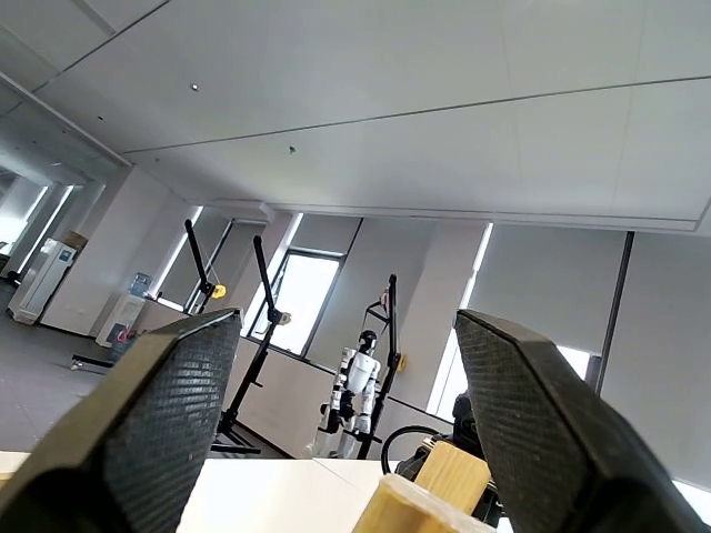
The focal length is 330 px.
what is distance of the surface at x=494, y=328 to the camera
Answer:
From the lens, the surface at x=494, y=328 is about 0.078 m away.
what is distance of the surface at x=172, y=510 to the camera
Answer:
From the lens, the surface at x=172, y=510 is about 0.067 m away.
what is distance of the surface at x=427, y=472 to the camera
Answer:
From the lens, the surface at x=427, y=472 is about 0.220 m away.
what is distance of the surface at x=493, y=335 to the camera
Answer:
From the lens, the surface at x=493, y=335 is about 0.077 m away.
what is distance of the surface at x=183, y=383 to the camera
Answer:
From the lens, the surface at x=183, y=383 is about 0.068 m away.
